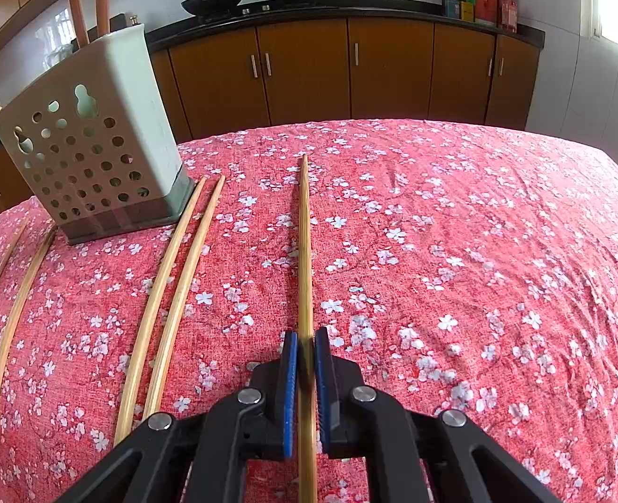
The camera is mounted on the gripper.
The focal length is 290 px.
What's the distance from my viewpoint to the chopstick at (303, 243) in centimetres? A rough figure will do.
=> About 17 centimeters.
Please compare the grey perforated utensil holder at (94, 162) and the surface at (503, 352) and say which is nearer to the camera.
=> The surface at (503, 352).
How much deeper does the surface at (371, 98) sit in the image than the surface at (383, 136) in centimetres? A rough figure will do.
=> About 95 centimeters.
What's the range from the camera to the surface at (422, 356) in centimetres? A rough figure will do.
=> About 12 centimeters.
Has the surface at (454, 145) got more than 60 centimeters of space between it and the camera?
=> No.
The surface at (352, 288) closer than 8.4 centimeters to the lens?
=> No.
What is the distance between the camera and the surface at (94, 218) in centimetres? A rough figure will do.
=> About 18 centimeters.
